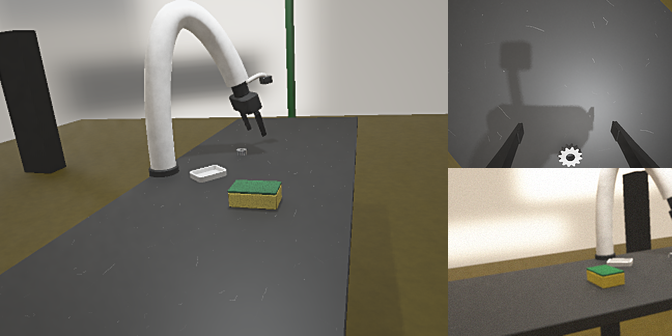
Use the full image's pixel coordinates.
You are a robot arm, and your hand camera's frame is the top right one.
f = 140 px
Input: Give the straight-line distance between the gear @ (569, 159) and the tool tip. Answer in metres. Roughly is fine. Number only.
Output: 0.09
